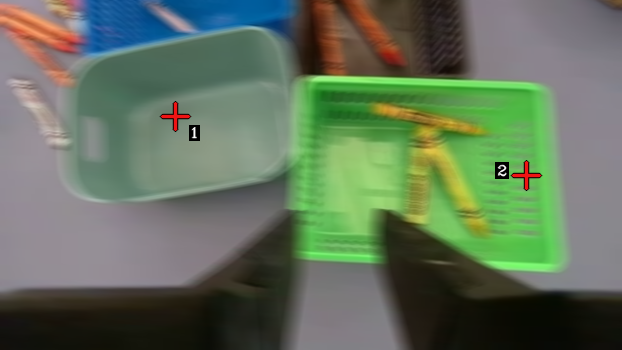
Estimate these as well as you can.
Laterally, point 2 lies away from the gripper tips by 12.8 cm to the right.
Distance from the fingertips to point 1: 21.1 cm.
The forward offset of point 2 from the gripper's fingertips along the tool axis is 9.2 cm.
